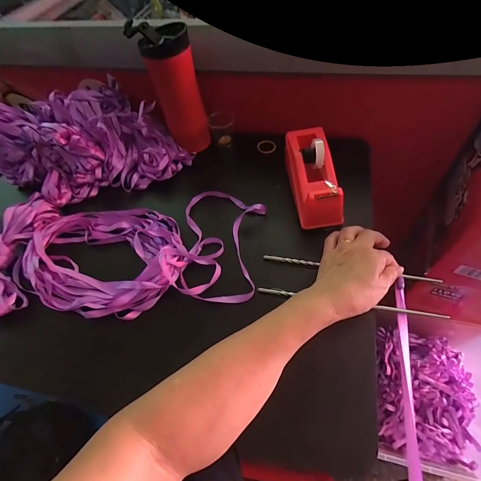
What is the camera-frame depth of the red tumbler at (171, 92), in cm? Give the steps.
Edge pixels: (144, 21), (204, 149)
Physical size across the line of sight ≈ 23.5 cm
Size in the image = sqrt((204 - 144)^2 + (149 - 21)^2) = 141 px
Focal length ≈ 290 px
Distance = focal length * physical size / size in the image = 290 * 23.5 / 141 = 48.3 cm
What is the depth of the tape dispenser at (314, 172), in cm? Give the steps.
Edge pixels: (302, 129), (326, 227)
Physical size across the line of sight ≈ 15.0 cm
Size in the image = sqrt((326 - 302)^2 + (227 - 129)^2) = 101 px
Distance = focal length * physical size / size in the image = 290 * 15.0 / 101 = 43.1 cm
